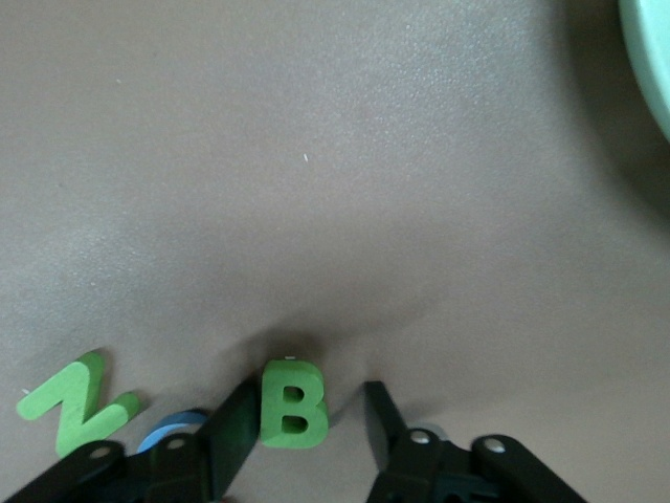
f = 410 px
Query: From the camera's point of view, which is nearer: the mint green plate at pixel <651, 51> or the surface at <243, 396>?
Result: the mint green plate at pixel <651, 51>
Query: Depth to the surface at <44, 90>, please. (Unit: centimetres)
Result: ~13.3 cm
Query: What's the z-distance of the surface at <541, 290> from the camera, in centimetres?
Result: ~14.6 cm
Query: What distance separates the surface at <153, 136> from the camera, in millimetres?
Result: ~136 mm
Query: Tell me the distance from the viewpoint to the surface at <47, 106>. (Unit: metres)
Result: ~0.134 m
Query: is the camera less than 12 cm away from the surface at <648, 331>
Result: nope
